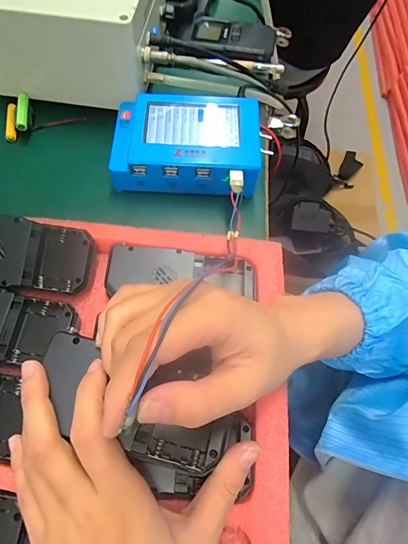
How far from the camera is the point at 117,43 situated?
1.083ft

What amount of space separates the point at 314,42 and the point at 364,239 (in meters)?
0.42

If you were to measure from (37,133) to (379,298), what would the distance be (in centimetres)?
36.8

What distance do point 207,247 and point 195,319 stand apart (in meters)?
0.14

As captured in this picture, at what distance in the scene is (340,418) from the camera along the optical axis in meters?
0.29

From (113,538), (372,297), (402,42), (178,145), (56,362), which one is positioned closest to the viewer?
(113,538)

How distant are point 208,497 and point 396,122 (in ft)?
5.07

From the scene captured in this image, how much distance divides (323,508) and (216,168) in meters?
0.32

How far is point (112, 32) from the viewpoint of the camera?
1.057 feet

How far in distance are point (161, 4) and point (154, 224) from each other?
0.848ft

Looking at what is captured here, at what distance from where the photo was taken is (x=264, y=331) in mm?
203

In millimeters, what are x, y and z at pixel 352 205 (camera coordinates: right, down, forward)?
(334, -150, 866)

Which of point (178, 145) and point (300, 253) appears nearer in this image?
point (178, 145)

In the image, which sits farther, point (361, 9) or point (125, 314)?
point (361, 9)

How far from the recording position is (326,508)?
1.115ft

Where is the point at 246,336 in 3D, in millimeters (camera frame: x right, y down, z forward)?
(21, 33, 191)

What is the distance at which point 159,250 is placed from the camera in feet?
0.99

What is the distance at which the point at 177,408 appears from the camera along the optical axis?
166 mm

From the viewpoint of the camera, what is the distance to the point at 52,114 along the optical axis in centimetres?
39.7

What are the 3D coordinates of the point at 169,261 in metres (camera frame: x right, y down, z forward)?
(-0.029, -0.009, 0.297)

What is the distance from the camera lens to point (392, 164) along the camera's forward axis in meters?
1.43

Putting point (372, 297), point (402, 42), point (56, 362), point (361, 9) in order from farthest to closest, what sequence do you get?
1. point (402, 42)
2. point (361, 9)
3. point (372, 297)
4. point (56, 362)

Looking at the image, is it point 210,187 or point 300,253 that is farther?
point 300,253
